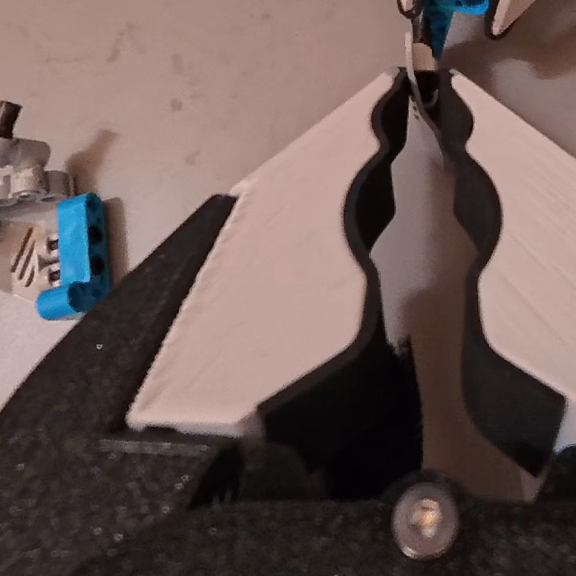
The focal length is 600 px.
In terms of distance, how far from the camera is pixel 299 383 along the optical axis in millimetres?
73

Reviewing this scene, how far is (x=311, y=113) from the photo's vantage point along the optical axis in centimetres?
16.8

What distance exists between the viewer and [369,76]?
0.165 m

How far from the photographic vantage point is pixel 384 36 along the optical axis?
0.539ft

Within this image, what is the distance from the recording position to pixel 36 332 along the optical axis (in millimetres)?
182

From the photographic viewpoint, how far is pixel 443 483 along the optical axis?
0.060 metres

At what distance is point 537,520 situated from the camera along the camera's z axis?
0.055 meters

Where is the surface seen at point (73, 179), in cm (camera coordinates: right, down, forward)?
(-5.7, -3.3, 18.3)

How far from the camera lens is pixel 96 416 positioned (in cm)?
7.5

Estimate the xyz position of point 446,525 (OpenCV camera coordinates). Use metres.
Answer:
(0.015, 0.020, 0.057)

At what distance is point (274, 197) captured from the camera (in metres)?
0.096

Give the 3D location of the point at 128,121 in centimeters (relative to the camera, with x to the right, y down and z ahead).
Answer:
(-4.4, -4.9, 18.1)
